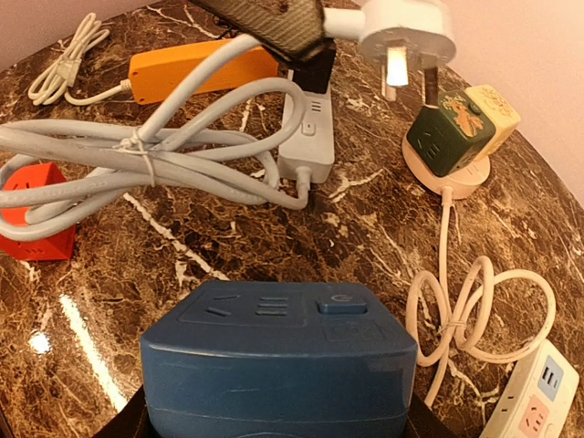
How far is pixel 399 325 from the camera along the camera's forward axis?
66 millimetres

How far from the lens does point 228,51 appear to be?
104 millimetres

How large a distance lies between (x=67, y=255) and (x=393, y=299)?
26.7 cm

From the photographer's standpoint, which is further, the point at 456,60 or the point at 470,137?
the point at 456,60

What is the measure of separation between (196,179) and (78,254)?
163 millimetres

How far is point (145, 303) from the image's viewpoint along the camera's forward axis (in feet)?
0.69

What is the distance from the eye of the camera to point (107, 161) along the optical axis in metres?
0.11

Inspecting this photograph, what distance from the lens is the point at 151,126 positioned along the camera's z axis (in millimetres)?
118

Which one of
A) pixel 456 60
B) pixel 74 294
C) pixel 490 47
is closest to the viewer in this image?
pixel 74 294

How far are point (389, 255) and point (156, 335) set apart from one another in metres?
0.23

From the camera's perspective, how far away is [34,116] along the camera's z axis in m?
0.28

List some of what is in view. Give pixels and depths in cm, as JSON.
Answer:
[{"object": "blue cube socket", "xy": [275, 366], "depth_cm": 5.3}, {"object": "small white strip", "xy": [306, 137], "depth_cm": 24.4}, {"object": "plug", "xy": [401, 31], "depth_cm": 8.3}]

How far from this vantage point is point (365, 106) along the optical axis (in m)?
0.34

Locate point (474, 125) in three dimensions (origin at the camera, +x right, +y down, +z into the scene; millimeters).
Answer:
(161, -79, 222)

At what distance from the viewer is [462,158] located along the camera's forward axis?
238mm

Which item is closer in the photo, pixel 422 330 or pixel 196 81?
pixel 196 81

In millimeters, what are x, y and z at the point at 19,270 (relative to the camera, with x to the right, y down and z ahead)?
(-229, 44, 202)

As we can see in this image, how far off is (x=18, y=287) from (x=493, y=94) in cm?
48.5
